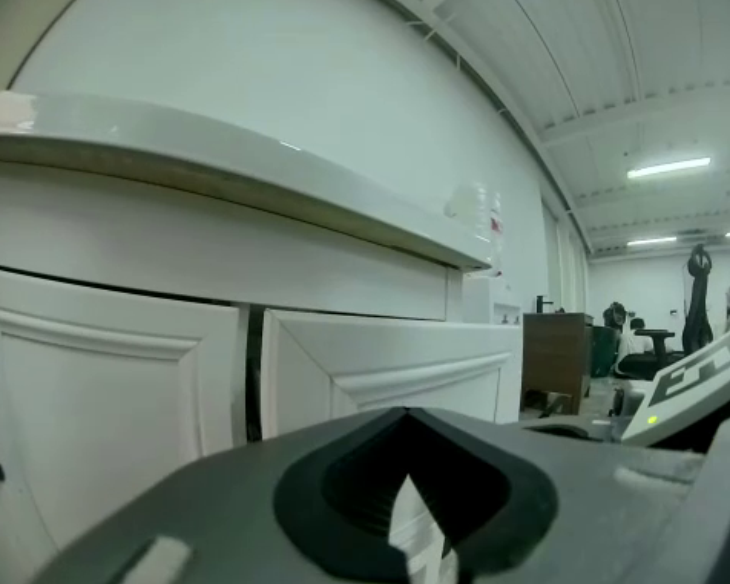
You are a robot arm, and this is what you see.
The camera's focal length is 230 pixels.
shallower of pixel (361, 160) and pixel (580, 161): pixel (361, 160)
depth of pixel (439, 137): 113.9cm
nearest pick (pixel (485, 92), pixel (396, 218)): pixel (396, 218)
spatial distance pixel (361, 160) to pixel (526, 321): 152.6cm
